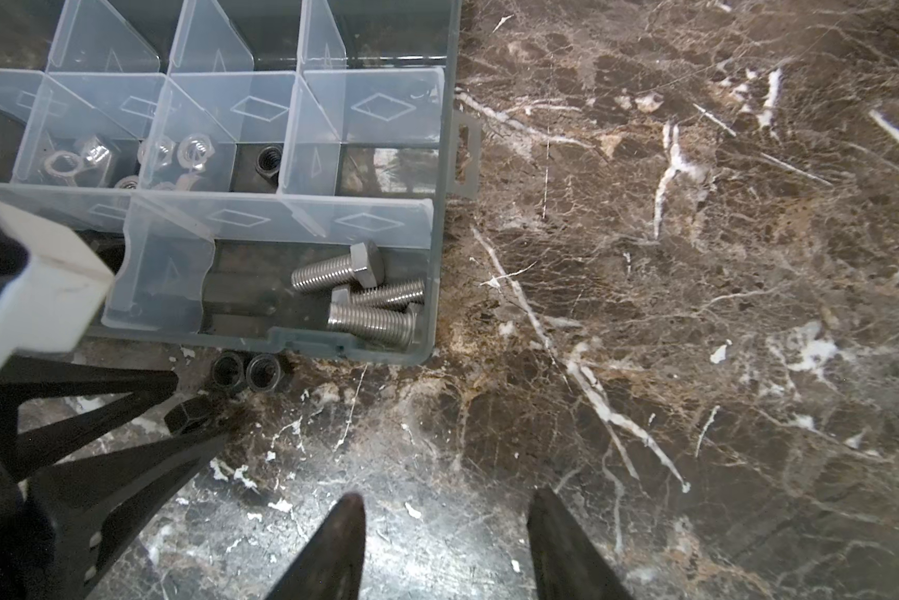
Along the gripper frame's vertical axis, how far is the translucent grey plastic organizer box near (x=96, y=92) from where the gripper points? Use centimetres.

The TCP, moving up or down in gripper coordinates to center on the translucent grey plastic organizer box near (x=96, y=92), needs to go 10.0 cm up.

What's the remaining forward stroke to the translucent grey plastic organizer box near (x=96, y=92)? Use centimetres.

About 16.7 cm along the axis.

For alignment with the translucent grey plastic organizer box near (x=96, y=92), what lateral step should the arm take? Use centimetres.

Roughly 19.4 cm left for the translucent grey plastic organizer box near (x=96, y=92).

